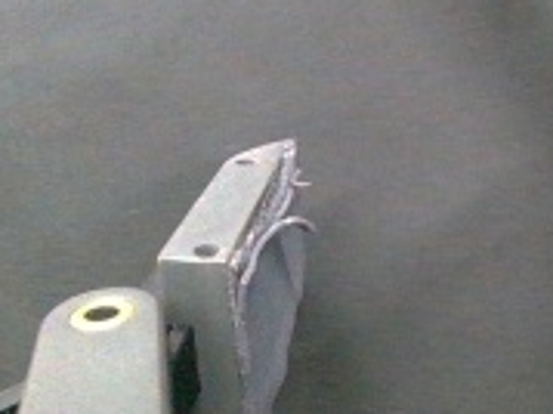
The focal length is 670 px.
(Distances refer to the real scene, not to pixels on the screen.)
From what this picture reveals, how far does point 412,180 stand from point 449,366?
39 millimetres

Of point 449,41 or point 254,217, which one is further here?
point 449,41

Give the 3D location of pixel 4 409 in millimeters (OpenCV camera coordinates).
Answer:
(-27, 20, 74)

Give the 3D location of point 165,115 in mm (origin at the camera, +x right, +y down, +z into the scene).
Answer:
(-24, -20, 156)

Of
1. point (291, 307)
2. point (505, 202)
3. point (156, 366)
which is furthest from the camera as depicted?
point (505, 202)

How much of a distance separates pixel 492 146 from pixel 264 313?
0.074 meters

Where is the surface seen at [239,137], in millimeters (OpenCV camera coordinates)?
(-7, -15, 151)

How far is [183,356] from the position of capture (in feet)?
0.249

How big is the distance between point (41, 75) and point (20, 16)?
1.8 centimetres

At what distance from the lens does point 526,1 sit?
0.144 m

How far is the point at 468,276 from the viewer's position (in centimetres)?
12.6

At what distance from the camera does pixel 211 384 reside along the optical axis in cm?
7.8

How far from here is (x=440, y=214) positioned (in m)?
0.132

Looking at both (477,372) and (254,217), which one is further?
(477,372)

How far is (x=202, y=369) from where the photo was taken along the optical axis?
0.257 feet

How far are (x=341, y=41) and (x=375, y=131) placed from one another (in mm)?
25

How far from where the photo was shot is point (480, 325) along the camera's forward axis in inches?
4.80

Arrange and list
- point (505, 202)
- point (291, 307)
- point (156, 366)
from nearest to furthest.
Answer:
point (156, 366), point (291, 307), point (505, 202)

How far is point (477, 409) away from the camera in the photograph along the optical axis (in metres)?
0.116

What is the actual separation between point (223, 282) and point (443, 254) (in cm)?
6.5

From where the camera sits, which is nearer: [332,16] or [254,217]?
[254,217]

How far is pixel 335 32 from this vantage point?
0.157m

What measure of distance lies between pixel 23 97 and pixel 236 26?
0.050 metres
